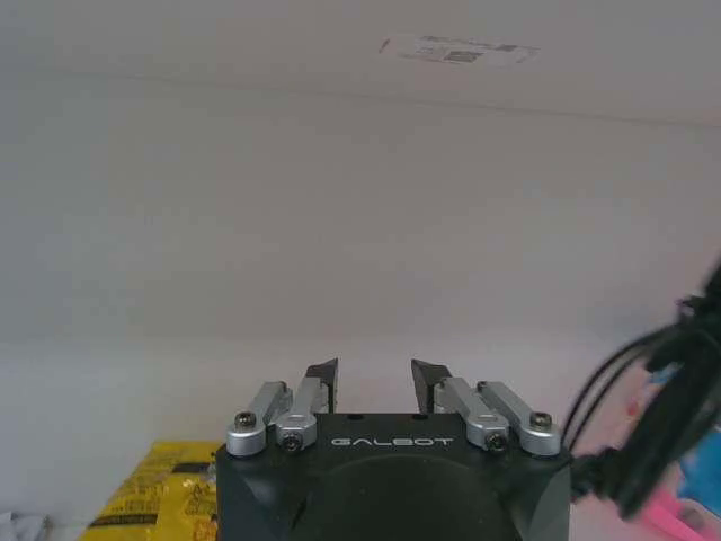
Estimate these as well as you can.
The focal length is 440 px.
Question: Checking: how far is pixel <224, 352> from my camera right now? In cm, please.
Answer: 40.9cm, roughly.

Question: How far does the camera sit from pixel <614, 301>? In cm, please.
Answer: Maybe 46.1cm.

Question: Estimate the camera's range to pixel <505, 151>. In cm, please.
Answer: Roughly 41.9cm from the viewpoint.

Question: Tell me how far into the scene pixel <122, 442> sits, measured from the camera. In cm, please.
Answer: Approximately 40.2cm.

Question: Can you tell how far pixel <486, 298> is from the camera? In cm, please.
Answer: The camera is 43.9cm from pixel <486, 298>.

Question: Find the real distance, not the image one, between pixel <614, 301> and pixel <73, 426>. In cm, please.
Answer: About 54.2cm, straight-line.

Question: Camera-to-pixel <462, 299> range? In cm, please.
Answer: About 43.6cm.

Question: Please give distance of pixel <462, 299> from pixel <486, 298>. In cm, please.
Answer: They're about 2.5cm apart.

